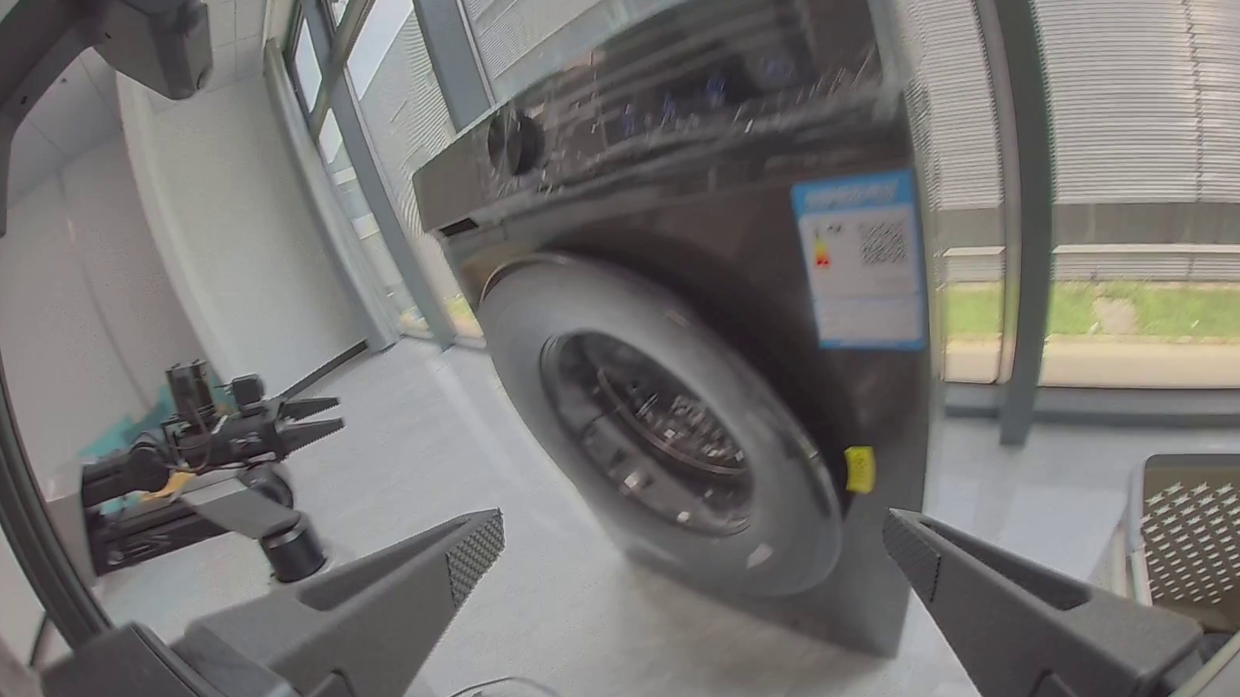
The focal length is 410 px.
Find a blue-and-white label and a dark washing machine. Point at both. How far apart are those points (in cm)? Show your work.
Blue-and-white label: pixel (857, 223), depth ~ 21.3 cm
Dark washing machine: pixel (684, 232), depth ~ 27.8 cm
Offset in the image plane ~ 9.6 cm
Depth offset = 27.8 - 21.3 = 6.5 cm
Total distance = sqrt(offset in the image plane**2 + depth offset**2) = sqrt(9.6**2 + 6.5**2) = 11.6 cm
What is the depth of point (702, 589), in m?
0.684
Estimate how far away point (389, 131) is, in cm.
167.2
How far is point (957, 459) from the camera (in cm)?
75.6
